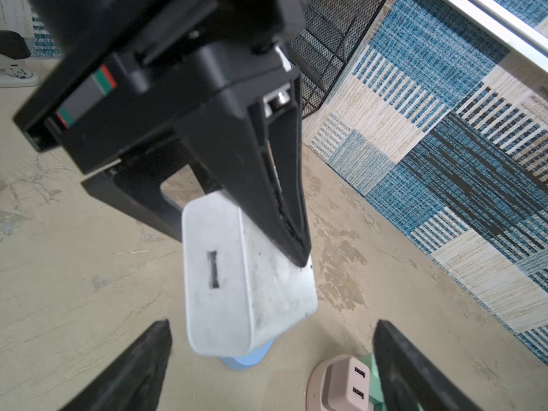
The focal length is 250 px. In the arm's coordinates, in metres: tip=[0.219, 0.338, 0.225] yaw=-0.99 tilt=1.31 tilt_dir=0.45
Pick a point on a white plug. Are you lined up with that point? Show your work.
White plug: pixel (248, 286)
Where the gripper would land if lowered straight down: (273, 340)
Offset right in the image ~ -0.017 m
Offset up in the image ~ 0.009 m
Image right, in the arm's axes = (cos(yaw), sin(yaw)) = (cos(-0.99), sin(-0.99)) = (0.549, -0.836)
Image up, in the arm's axes = (-sin(yaw), cos(yaw)) = (0.836, 0.549)
Move = offset right * image right + offset up * image up = -0.017 * (0.549, -0.836) + 0.009 * (0.836, 0.549) = (-0.002, 0.019) m
Goal = tip + move = (0.219, 0.338) + (-0.002, 0.019) = (0.217, 0.357) m
Length of the move = sqrt((-0.002)**2 + 0.019**2) = 0.019 m
Lined up (within 0.02 m)? 0.019 < 0.02, so yes
